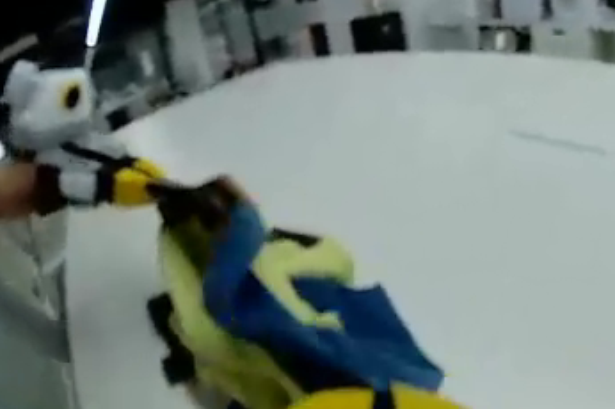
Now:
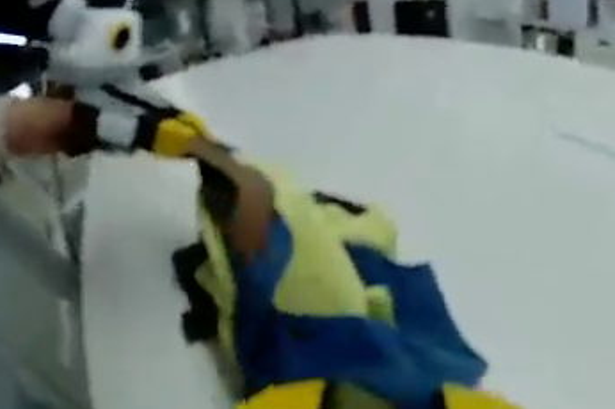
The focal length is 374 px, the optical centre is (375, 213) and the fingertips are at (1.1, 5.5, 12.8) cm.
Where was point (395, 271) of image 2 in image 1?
[348, 296]
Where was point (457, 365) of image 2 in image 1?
[414, 376]
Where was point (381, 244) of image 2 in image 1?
[336, 272]
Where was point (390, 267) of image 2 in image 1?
[344, 293]
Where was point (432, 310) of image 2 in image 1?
[388, 328]
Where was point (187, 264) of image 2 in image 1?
[161, 311]
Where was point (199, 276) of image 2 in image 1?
[171, 322]
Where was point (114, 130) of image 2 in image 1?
[76, 187]
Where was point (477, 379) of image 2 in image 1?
[434, 388]
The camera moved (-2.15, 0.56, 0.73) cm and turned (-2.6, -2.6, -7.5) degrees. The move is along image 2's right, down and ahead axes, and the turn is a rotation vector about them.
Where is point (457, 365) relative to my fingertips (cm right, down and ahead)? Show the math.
Match in image 1: (414, 376)
Lens distortion: too large to triangulate
Depth: about 16.3 cm
Right of the camera: about 3.9 cm
Down from the camera: about 7.2 cm
From the fingertips = (right, down, depth) - fingertips = (3.9, 7.2, 16.3) - (1.1, 5.5, 12.8) = (2.8, 1.7, 3.5) cm
Is that point where the fingertips would close? no
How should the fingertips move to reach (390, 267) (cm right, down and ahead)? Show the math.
Match in image 1: (344, 293)
Lens distortion: small
Without the rotation = (344, 293) rotated by (2.6, 2.6, 7.5) degrees = (352, 272)
Parallax in x = 352 - 390 = -38 px
Pixels from centre = 352 - 375 = -23 px
Depth = (focal length * move right - pixels from centre * move ahead) / parallax = (374 * (-2.15) - (-23) * 0.73) / (-38) = (-804.1 - (-16.79)) / (-38) = -787.31 / (-38) = 20.7 cm
Right of the camera = (x - centre x) * depth / focal length = (390 - 375) * 20.7 / 374 = 0.8 cm
Down from the camera = (y - centre y) * depth / focal length = (267 - 213) * 20.7 / 374 = 3.0 cm
From the fingertips = (right, down, depth) - fingertips = (0.8, 3.0, 20.7) - (1.1, 5.5, 12.8) = (-0.3, -2.5, 7.9) cm
Is that point where the fingertips would close? no
